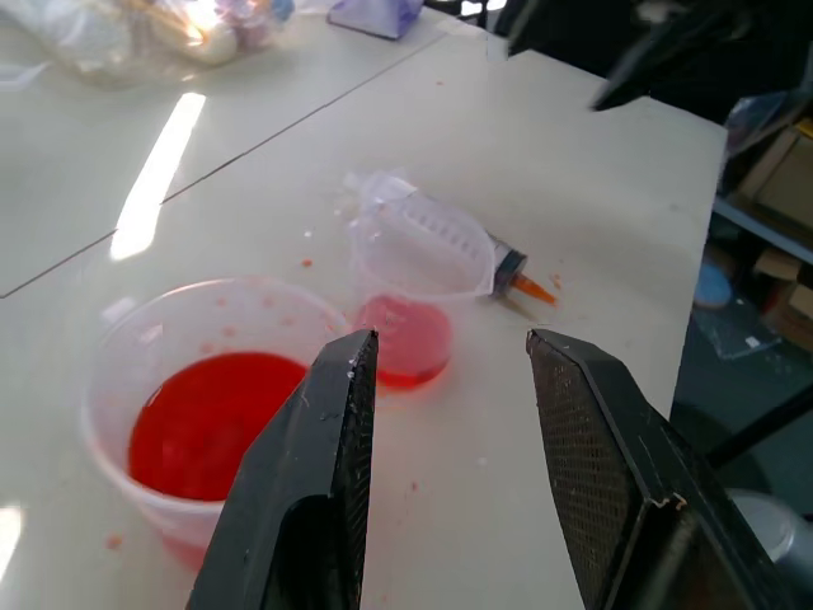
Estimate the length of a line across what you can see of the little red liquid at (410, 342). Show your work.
True size ≈ 5.4 cm
Edge pixels: (392, 298), (426, 381)
Size in pixels = √((426 - 392)² + (381 - 298)²) = 90 px
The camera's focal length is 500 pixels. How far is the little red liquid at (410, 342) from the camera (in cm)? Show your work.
Depth = focal length · true size / size in pixels = 500 · 5.4 / 90 = 30.0 cm
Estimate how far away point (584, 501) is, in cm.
7.4
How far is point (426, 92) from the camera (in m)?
0.56
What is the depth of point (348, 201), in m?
0.40
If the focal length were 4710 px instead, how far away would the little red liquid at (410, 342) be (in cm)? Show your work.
Depth = focal length · true size / size in pixels = 4710 · 5.4 / 90 = 282.6 cm
